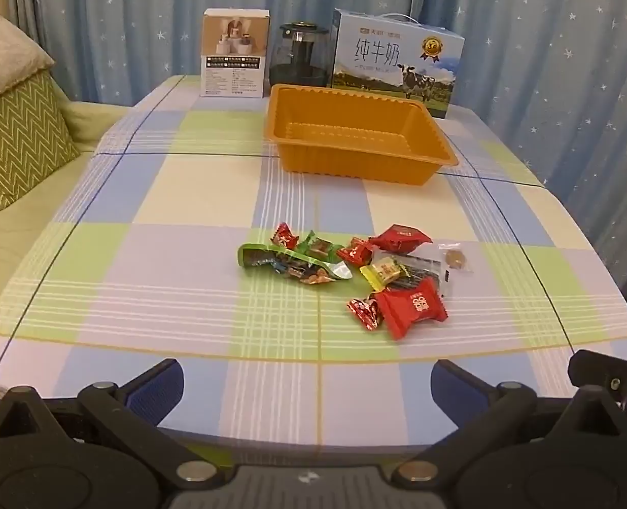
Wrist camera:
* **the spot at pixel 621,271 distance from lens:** 101.2 cm.
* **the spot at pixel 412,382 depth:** 31.1 cm.
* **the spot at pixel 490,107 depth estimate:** 93.7 cm.
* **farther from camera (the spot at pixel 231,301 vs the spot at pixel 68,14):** The spot at pixel 68,14.
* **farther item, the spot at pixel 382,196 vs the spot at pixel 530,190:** The spot at pixel 530,190.
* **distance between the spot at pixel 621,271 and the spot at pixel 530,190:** 81.4 cm.
